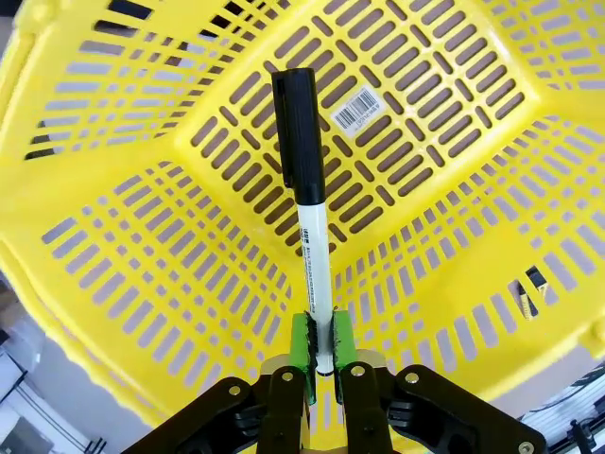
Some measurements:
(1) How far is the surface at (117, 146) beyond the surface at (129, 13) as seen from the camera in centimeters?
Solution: 9.8 centimetres
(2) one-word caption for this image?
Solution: Gripping
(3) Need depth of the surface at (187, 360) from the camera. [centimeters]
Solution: 19.3 centimetres
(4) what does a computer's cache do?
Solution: It keeps frequently used data close at hand so it can be accessed faster.
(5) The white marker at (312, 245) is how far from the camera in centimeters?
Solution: 12.6 centimetres
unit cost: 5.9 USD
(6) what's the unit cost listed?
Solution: 5.9 USD
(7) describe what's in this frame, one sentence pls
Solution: A black robot gripper with green fingertips holds a white marker with a black cap over a yellow plastic basket.
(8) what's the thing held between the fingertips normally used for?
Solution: It's used for writing or drawing on surfaces.
